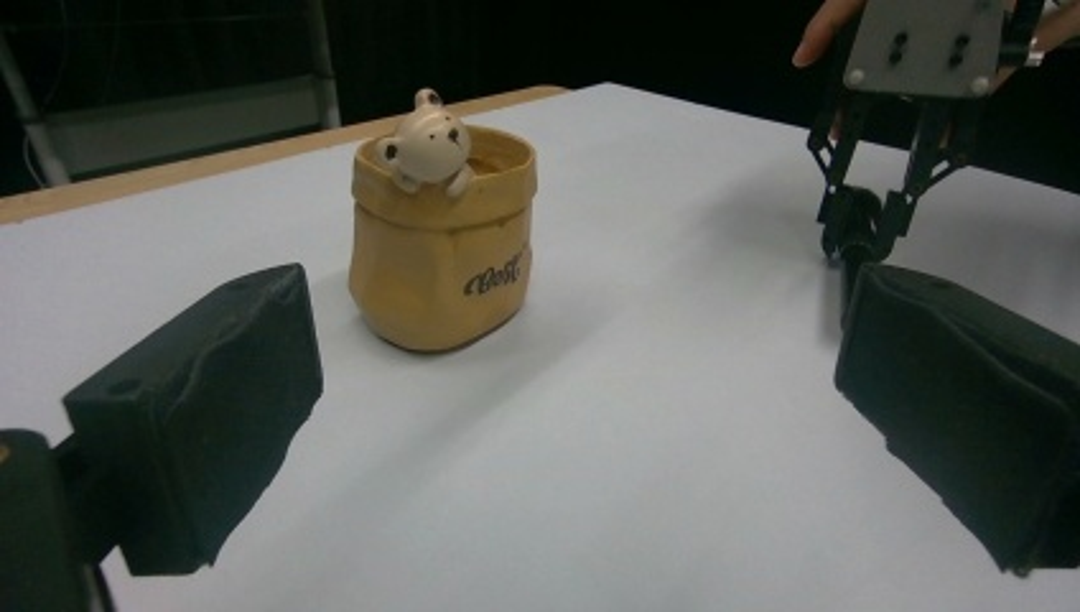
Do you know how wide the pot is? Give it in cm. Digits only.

7.4

